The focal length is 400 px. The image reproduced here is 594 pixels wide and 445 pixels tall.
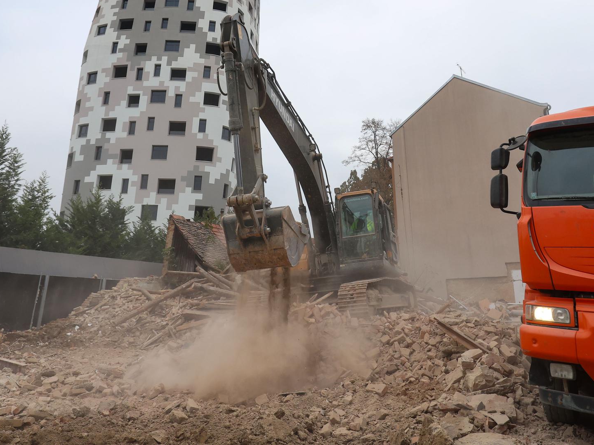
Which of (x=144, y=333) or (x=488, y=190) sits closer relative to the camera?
(x=144, y=333)

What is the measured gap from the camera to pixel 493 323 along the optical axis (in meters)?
6.50

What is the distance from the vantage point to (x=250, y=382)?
5.87 m

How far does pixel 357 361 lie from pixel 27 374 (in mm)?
6148

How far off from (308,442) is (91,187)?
35581 millimetres

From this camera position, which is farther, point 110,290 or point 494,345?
point 110,290

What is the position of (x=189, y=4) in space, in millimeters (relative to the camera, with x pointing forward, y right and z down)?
(38382, -10176, -20634)

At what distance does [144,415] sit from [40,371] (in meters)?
3.68

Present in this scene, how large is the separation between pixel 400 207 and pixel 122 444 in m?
16.1

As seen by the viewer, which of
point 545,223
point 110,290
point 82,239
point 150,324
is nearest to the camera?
point 545,223

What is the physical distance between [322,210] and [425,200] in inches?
371

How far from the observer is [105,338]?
1054 centimetres

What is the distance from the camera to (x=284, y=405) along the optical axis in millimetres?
5063

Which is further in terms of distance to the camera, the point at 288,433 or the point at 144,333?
the point at 144,333

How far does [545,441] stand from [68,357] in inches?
366

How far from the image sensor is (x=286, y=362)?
20.7 feet

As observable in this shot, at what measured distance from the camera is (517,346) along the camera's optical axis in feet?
18.7

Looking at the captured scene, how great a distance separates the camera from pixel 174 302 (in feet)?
40.5

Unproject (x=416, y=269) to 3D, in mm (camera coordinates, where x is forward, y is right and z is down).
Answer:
(17179, 5142, 2010)

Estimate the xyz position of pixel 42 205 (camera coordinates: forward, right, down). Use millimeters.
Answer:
(21528, -13353, -875)

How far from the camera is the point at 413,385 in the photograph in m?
5.28

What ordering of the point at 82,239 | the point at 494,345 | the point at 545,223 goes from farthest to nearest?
1. the point at 82,239
2. the point at 494,345
3. the point at 545,223

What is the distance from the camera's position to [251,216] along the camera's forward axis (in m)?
5.13
